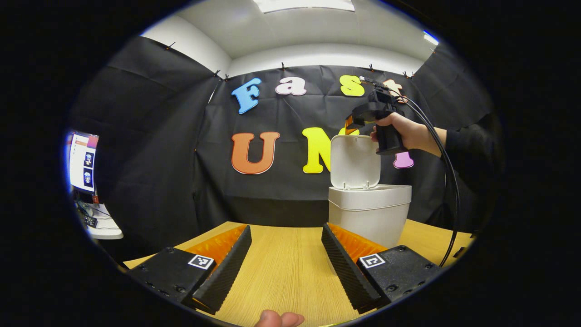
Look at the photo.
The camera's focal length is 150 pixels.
Between the white desktop bin located at (x=368, y=216) and the wooden table located at (x=281, y=268), the nearer to the camera turns out to be the white desktop bin.
Relative to the camera, pixel (x=297, y=265) sits at a depth of 0.346 metres.
Pixel (x=266, y=108) sits 0.893 metres from the camera.
Seen from the camera, pixel (x=214, y=185) lies at a depth of 0.795 metres.
Relative to the camera, pixel (x=349, y=96) sits at a depth of 0.838 metres.
In the depth comparison of pixel (x=282, y=82) and pixel (x=407, y=192), the closer one is pixel (x=407, y=192).
